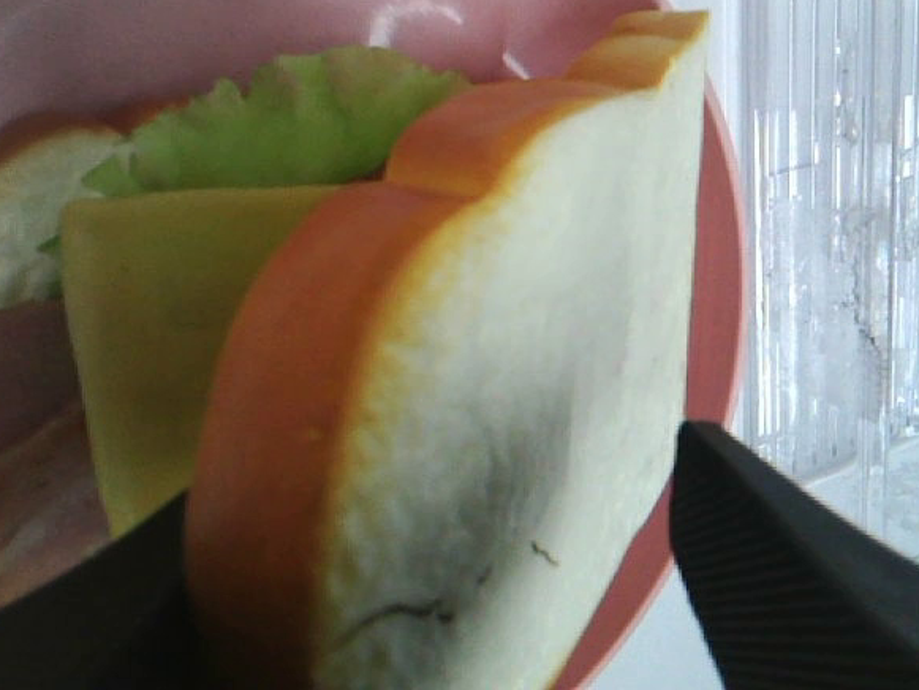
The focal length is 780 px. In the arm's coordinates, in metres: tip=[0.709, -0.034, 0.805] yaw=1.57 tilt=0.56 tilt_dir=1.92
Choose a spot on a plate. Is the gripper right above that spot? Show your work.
Plate: at (154, 16)
Where the gripper would land: (332, 372)
Error right in the picture ≈ -0.033 m
Error up in the picture ≈ 0.073 m
Picture right, in the arm's axes = (cos(yaw), sin(yaw)) = (cos(1.57), sin(1.57)) = (0.001, 1.000)
Picture up, in the arm's axes = (-sin(yaw), cos(yaw)) = (-1.000, 0.001)
Move = error right · picture right + error up · picture up = -0.033 · (0.001, 1.000) + 0.073 · (-1.000, 0.001) = (-0.073, -0.033) m
Target = tip + move = (0.709, -0.034) + (-0.073, -0.033) = (0.636, -0.067) m
Length of the move = √((-0.073)² + (-0.033)²) = 0.080 m
Lined up (within 0.02 m)? 0.080 ≥ 0.02, so no
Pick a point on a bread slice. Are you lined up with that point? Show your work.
Bread slice: at (445, 412)
Where the gripper would land: (332, 372)
Error right in the picture ≈ -0.027 m (measured in the arm's xy plane; from this camera angle, the point appears right of the landing spot)
Error up in the picture ≈ 0.027 m (measured in the arm's xy plane; from this camera angle, the point appears below the landing spot)
Picture right, in the arm's axes = (cos(yaw), sin(yaw)) = (cos(1.57), sin(1.57)) = (0.001, 1.000)
Picture up, in the arm's axes = (-sin(yaw), cos(yaw)) = (-1.000, 0.001)
Move = error right · picture right + error up · picture up = -0.027 · (0.001, 1.000) + 0.027 · (-1.000, 0.001) = (-0.027, -0.027) m
Target = tip + move = (0.709, -0.034) + (-0.027, -0.027) = (0.682, -0.061) m
Length of the move = √((-0.027)² + (-0.027)²) = 0.038 m
Lined up (within 0.02 m)? 0.038 ≥ 0.02, so no
